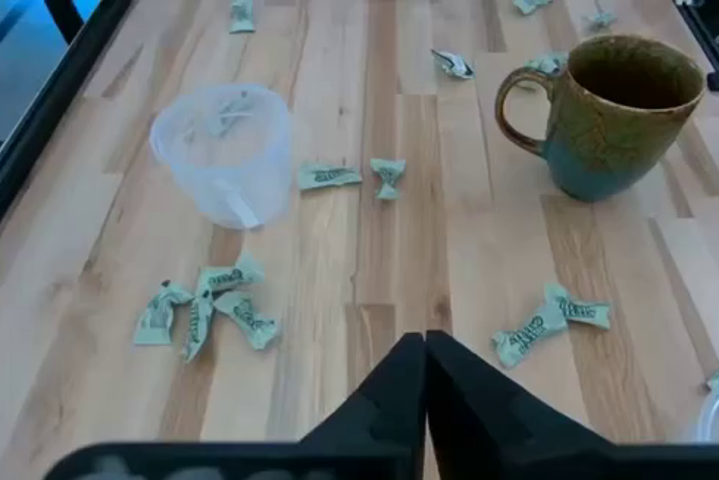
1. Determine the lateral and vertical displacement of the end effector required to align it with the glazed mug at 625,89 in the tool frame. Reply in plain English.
19 cm right and 6 cm up, then it's aligned.
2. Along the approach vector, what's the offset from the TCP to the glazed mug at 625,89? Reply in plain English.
Close to 33 cm.
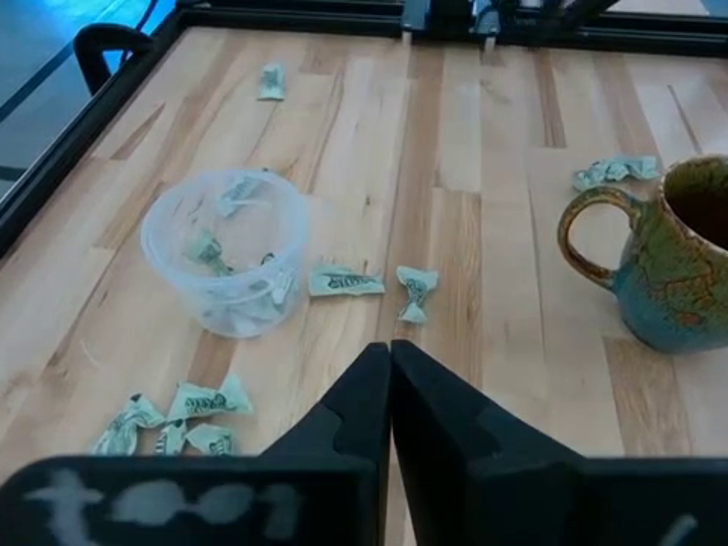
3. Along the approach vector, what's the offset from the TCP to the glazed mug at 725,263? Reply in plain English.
Close to 15 cm.
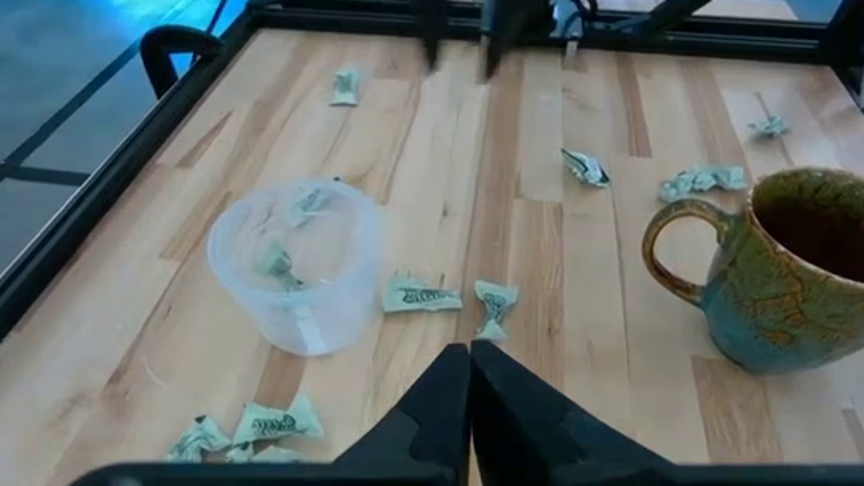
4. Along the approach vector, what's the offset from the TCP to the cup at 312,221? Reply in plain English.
Close to 27 cm.
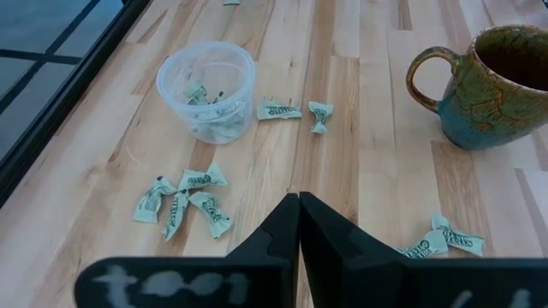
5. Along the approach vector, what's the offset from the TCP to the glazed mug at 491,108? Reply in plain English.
Close to 17 cm.
